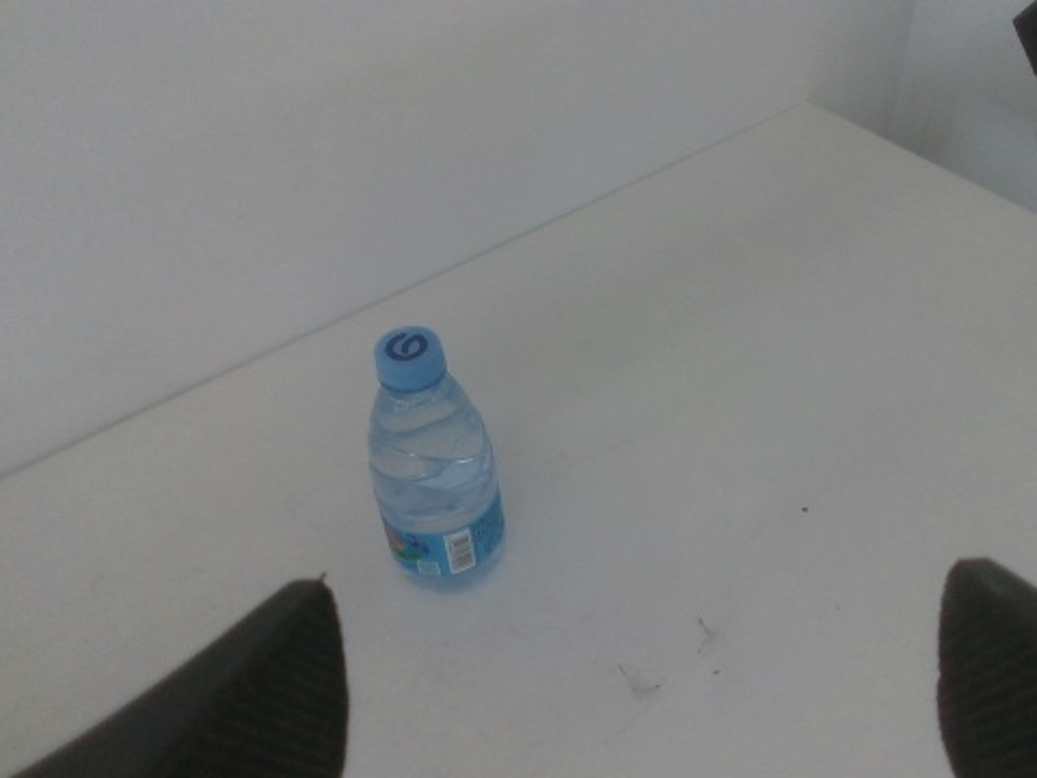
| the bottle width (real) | 6.1 cm |
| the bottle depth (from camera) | 47.9 cm |
